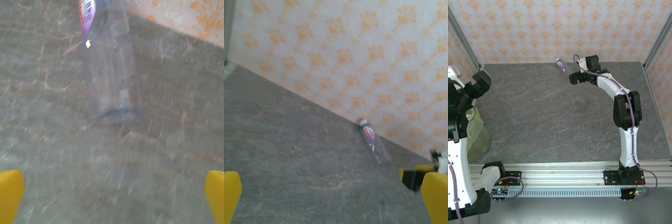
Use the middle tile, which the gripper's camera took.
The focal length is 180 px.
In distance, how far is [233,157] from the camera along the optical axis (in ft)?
1.463

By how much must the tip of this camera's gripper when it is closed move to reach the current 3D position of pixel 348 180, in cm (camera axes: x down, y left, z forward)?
(18.3, -4.3, 49.2)

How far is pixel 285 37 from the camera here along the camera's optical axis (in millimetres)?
557

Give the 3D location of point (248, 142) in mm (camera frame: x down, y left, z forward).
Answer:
(83, 238, 487)

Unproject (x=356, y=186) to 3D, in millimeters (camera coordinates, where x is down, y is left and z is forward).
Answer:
(239, -64, 585)

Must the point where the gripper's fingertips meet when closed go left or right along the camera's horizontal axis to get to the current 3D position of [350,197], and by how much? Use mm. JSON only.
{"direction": "right", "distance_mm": 47}

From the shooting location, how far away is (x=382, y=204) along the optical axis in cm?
59.6

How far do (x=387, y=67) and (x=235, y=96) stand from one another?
48.1cm

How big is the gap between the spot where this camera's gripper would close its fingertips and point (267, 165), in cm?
43.8

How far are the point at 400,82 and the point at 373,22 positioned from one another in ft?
0.718

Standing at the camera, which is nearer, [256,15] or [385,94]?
[256,15]

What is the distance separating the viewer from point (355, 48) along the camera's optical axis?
1.832 feet

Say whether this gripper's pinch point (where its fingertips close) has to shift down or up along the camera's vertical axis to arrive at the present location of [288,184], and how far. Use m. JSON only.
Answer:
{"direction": "down", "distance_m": 0.156}

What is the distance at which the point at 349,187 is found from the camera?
570 millimetres

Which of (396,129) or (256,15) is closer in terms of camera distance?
(256,15)

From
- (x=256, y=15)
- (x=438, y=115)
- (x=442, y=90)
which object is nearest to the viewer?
(x=256, y=15)

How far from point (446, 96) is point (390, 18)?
333 millimetres

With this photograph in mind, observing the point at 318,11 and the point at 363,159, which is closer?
the point at 318,11

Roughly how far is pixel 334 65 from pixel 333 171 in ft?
1.118

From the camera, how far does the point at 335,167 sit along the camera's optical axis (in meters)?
0.587

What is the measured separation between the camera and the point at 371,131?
27.67 inches

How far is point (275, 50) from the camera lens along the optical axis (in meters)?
0.591

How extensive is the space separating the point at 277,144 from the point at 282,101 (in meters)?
0.165

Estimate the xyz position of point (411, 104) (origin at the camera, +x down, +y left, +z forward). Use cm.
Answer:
(-2.6, -27.4, 67.8)

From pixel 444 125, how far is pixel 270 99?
660 mm

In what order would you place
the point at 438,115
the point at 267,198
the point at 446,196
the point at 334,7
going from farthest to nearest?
1. the point at 438,115
2. the point at 334,7
3. the point at 267,198
4. the point at 446,196

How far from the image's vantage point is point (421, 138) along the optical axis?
0.798 metres
